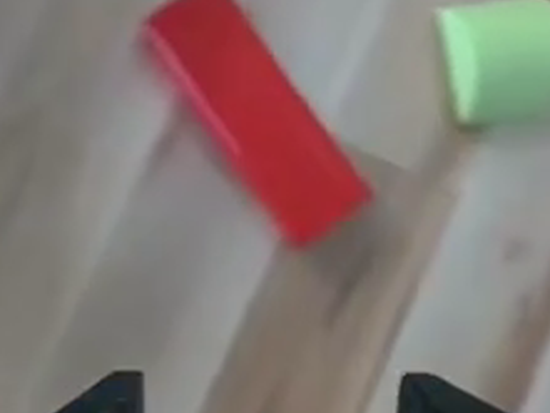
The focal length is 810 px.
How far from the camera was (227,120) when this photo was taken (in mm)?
220

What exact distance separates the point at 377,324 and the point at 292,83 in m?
0.072

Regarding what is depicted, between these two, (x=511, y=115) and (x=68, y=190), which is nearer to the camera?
(x=68, y=190)

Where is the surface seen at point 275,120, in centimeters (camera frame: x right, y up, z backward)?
(0.0, 2.3, -22.2)

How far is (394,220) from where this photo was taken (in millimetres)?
239

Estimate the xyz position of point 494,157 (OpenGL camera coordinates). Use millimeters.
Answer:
(64, 14, -247)

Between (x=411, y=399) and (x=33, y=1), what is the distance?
17.2 centimetres

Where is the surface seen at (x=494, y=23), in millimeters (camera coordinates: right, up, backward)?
(61, 51, -237)

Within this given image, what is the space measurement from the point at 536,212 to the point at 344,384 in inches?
3.07

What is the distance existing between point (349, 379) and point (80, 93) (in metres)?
0.110

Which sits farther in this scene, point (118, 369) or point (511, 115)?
point (511, 115)

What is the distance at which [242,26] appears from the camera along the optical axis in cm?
22.3

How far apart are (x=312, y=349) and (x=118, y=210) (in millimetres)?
67

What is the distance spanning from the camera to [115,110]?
0.225m

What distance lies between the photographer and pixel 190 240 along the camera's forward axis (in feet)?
0.736

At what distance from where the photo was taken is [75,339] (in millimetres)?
214

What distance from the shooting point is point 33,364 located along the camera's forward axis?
0.211m

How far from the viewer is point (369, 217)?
9.33 inches

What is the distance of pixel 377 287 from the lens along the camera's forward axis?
23.4 cm

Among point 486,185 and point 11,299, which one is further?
point 486,185

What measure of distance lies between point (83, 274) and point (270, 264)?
5.2cm
